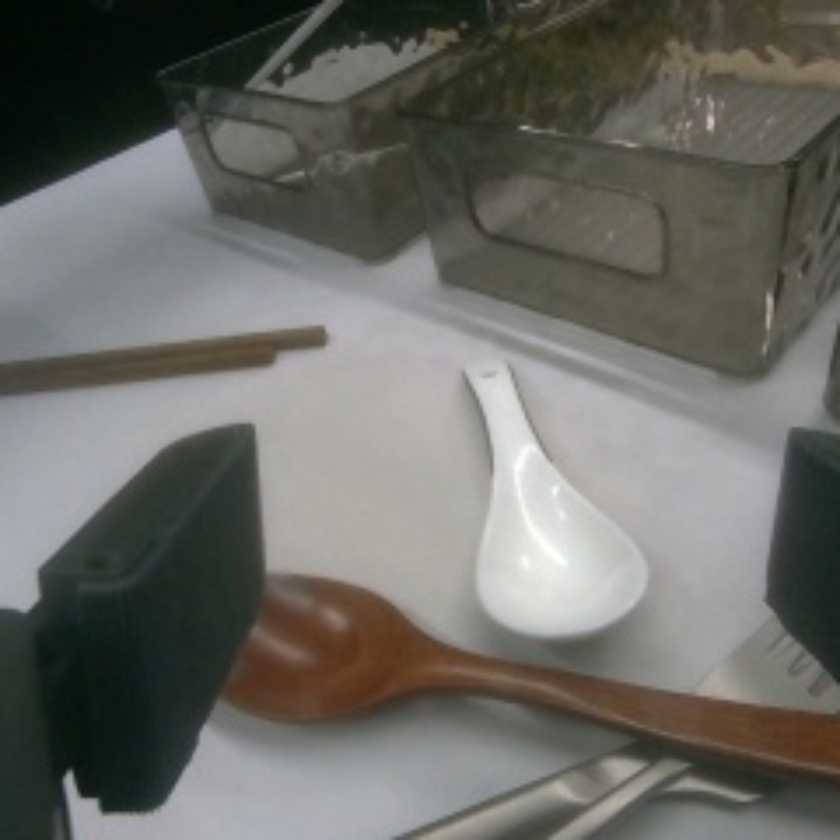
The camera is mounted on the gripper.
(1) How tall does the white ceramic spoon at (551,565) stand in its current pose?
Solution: About 0.8 inches.
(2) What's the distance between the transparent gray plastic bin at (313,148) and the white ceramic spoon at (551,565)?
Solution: About 9.0 inches.
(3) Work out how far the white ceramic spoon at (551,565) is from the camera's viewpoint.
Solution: About 7.8 inches.
